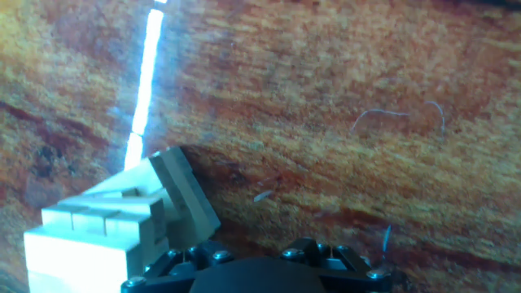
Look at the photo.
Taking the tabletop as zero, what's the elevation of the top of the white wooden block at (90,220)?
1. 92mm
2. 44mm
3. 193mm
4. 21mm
1
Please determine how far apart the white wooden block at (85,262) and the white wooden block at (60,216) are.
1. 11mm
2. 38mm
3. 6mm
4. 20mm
2
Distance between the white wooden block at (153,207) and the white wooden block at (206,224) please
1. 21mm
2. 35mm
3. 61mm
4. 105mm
3
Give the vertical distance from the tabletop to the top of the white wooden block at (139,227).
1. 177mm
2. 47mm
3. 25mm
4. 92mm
4
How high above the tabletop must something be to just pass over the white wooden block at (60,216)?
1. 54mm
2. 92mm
2
